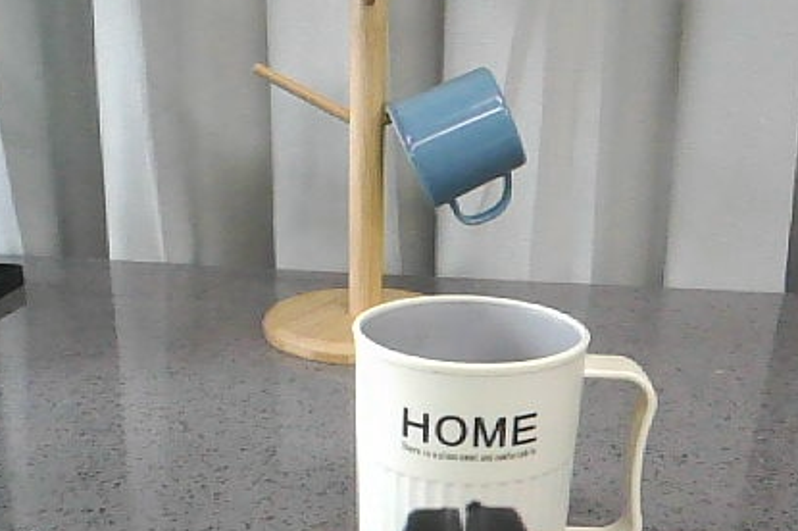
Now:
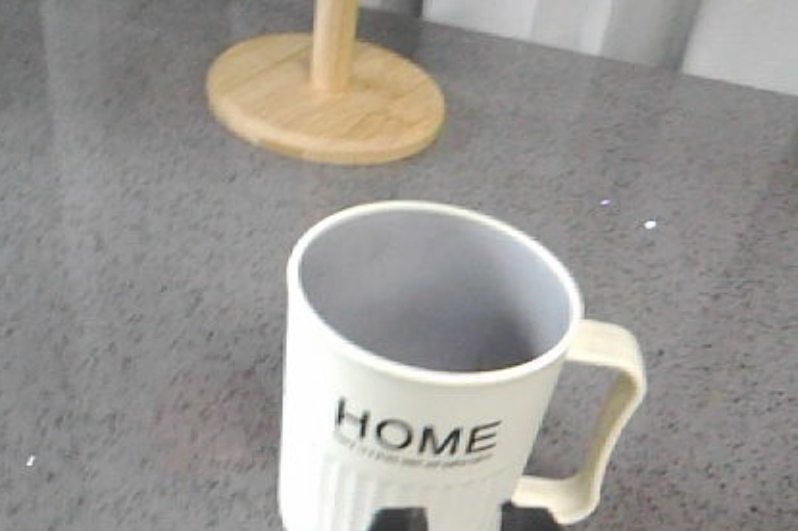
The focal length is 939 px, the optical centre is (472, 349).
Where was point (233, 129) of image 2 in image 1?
[289, 351]
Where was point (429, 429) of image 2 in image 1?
[479, 420]
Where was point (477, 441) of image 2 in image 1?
[521, 432]
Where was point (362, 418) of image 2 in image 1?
[423, 422]
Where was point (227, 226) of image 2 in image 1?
[292, 407]
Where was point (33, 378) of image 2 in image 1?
[140, 510]
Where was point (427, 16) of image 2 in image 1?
[441, 273]
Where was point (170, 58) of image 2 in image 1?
[232, 316]
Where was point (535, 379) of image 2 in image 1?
[562, 371]
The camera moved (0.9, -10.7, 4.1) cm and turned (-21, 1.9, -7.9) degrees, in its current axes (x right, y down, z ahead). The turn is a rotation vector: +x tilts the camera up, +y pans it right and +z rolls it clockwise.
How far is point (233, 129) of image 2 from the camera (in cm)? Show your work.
In image 1: (289, 351)
Lens distortion: small
With the camera's turn undone = (289, 351) rotated by (21, -1.9, 7.9) degrees = (268, -40)
Parallax in y = -40 - 129 = -169 px
Pixels from centre = -40 - 349 = -389 px
Depth = (focal length * move down - pixels from centre * move ahead) / parallax = (939 * (-10.7) - (-389) * 4.1) / (-169) = (-10047.3 - (-1594.9)) / (-169) = -8452.4 / (-169) = 50.0 cm
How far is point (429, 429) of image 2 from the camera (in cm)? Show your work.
In image 1: (479, 420)
Lens distortion: small
With the camera's turn undone = (479, 420) rotated by (21, -1.9, 7.9) degrees = (462, 67)
Parallax in y = 67 - 429 = -362 px
Pixels from centre = 67 - 349 = -282 px
Depth = (focal length * move down - pixels from centre * move ahead) / parallax = (939 * (-10.7) - (-282) * 4.1) / (-362) = (-10047.3 - (-1156.2)) / (-362) = -8891.1 / (-362) = 24.6 cm
